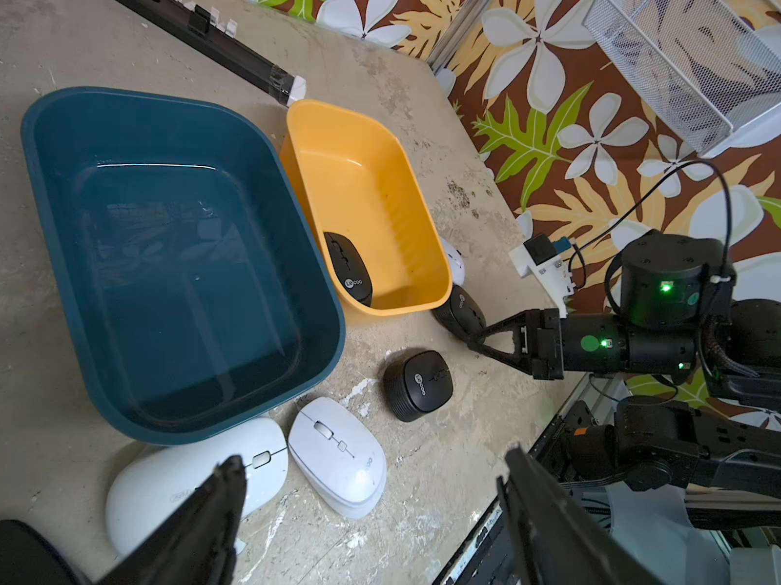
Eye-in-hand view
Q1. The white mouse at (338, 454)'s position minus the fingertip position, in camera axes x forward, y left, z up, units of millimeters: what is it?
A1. (170, 36, -76)

